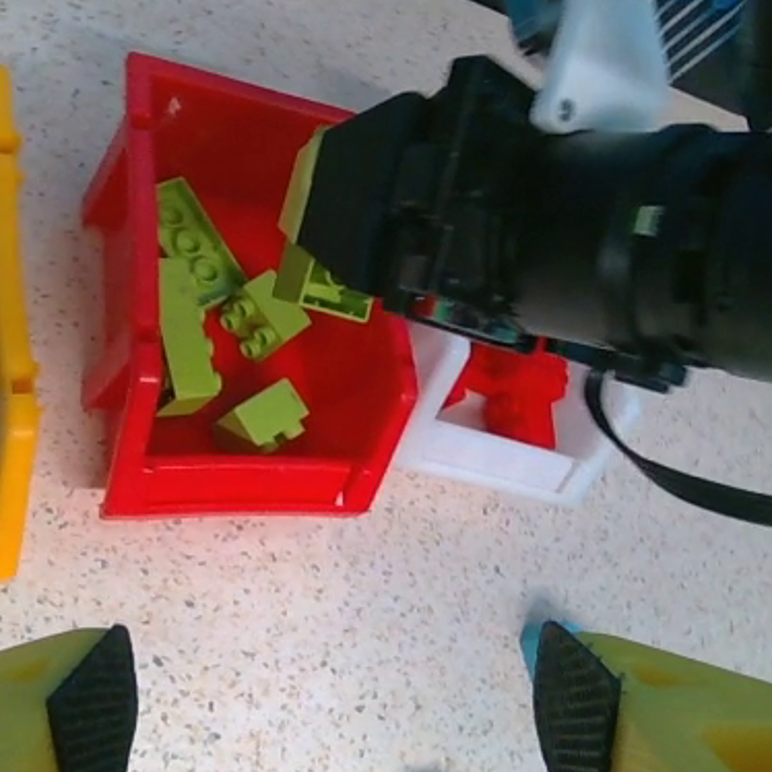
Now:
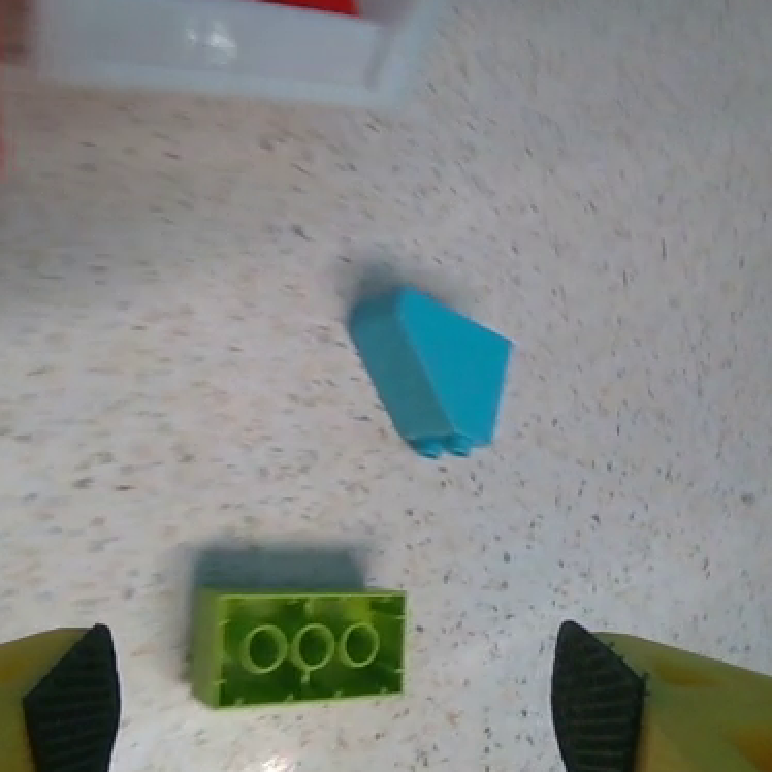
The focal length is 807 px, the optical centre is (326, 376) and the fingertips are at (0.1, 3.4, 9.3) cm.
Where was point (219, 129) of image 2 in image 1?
[461, 498]
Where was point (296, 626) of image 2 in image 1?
out of view
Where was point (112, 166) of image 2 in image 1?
[401, 511]
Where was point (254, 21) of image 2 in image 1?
[500, 447]
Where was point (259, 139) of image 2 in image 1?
[481, 507]
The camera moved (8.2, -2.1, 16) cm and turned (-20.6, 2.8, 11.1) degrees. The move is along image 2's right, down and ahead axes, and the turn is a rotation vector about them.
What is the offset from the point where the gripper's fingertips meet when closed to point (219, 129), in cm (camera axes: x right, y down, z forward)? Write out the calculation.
Match in image 1: (461, 498)
Lens distortion: small
Corrected for the turn = (461, 498) rotated by (20.6, -2.8, -11.1) degrees = (415, 181)
Disparity in x = 415 - 219 = 196 px
Pixels from centre = 415 - 326 = 89 px
Depth = (focal length * move right - pixels from centre * move ahead) / disparity = (807 * 8.2 - 89 * 16) / 196 = (6617.4 - 1424) / 196 = 5193.4 / 196 = 26.5 cm
Right of the camera = (x - centre x) * depth / focal length = (219 - 326) * 26.5 / 807 = -3.5 cm
Down from the camera = (y - centre y) * depth / focal length = (129 - 376) * 26.5 / 807 = -8.1 cm
From the fingertips = (right, down, depth) - fingertips = (-3.5, -8.1, 26.5) - (0.1, 3.4, 9.3) = (-3.6, -11.5, 17.2) cm
Would closing now pinch that exact spot? no
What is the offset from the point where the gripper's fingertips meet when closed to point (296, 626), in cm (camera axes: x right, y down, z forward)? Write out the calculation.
Match in image 1: out of view, so can't triangulate
Depth by eye ≈ 23.8 cm
Right of the camera = (x - centre x) * depth / focal length = (296 - 326) * 23.8 / 807 = -0.9 cm
Down from the camera = (y - centre y) * depth / focal length = (626 - 376) * 23.8 / 807 = 7.4 cm
From the fingertips = (right, down, depth) - fingertips = (-0.9, 7.4, 23.8) - (0.1, 3.4, 9.3) = (-1.0, 4.0, 14.5) cm
Would closing now pinch that exact spot? no
